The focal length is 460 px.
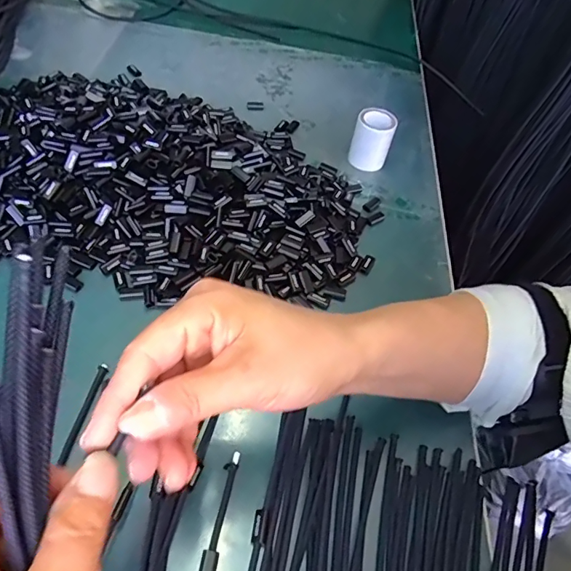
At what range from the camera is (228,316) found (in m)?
0.206

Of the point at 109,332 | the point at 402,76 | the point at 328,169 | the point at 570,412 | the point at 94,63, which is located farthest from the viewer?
the point at 402,76

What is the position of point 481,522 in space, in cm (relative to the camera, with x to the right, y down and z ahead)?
(12.9, 15.6, 29.8)

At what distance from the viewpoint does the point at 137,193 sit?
16.18 inches

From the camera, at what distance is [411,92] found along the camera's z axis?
2.058 ft

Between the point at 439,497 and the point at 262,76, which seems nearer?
the point at 439,497

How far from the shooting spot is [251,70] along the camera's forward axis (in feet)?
2.005

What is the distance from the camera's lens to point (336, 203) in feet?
1.493

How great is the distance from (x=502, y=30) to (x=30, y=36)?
58.8 centimetres

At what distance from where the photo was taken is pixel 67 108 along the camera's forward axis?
17.46 inches

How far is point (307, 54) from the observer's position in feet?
2.123

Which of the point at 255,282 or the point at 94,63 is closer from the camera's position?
the point at 255,282

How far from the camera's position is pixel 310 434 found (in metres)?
0.319

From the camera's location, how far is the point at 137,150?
16.61 inches

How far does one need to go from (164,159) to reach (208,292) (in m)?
0.247

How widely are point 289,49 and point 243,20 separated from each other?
0.094 metres

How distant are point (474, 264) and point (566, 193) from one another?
0.141 m

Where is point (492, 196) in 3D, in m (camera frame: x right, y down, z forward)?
(0.270, -0.116, 0.607)

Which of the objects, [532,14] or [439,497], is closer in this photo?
[439,497]

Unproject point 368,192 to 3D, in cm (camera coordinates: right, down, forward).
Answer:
(8.7, -9.7, 48.8)

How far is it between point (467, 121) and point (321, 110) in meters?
0.238

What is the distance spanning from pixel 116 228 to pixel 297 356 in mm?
264

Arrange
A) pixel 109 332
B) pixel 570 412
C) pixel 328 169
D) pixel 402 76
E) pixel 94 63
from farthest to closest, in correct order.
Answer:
pixel 402 76 > pixel 94 63 > pixel 328 169 > pixel 109 332 > pixel 570 412
